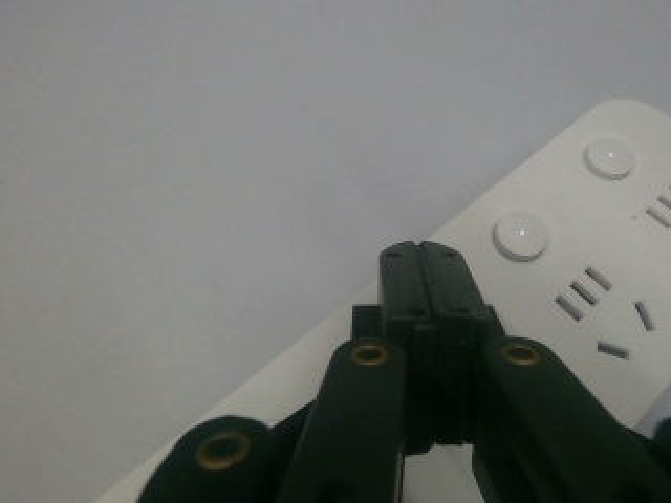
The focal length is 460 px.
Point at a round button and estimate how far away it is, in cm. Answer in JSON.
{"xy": [518, 235], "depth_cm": 12.4}
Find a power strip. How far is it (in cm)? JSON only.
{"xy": [619, 239], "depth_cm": 12.6}
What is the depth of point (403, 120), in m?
0.19
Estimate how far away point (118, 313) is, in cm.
14.5
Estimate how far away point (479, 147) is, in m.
0.18
